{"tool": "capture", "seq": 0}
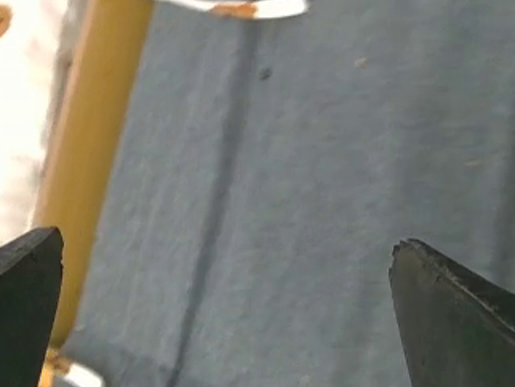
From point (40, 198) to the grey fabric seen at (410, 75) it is 246 millimeters.
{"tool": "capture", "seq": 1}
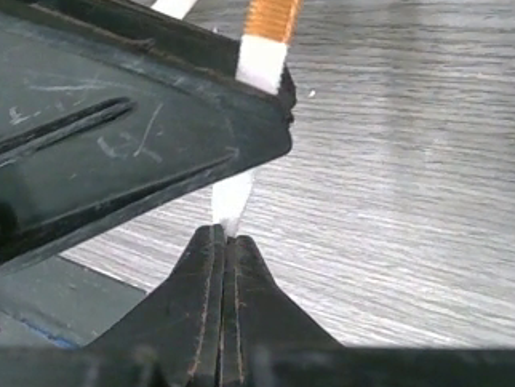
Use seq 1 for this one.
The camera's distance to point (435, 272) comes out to 208 millimeters.
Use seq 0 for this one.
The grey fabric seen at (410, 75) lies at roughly 298 millimeters from the camera.
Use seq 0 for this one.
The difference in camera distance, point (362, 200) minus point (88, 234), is -105 millimeters.
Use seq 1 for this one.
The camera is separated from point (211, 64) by 162 millimeters.
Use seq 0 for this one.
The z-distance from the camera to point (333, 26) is 327 millimeters.
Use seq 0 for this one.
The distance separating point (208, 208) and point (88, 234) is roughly 99 millimeters.
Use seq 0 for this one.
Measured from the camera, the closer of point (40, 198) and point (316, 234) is point (316, 234).
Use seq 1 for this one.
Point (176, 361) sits 73 millimeters from the camera.
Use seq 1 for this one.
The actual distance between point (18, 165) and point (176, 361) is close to 82 millimeters.
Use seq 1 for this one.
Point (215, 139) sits 138 millimeters from the camera.
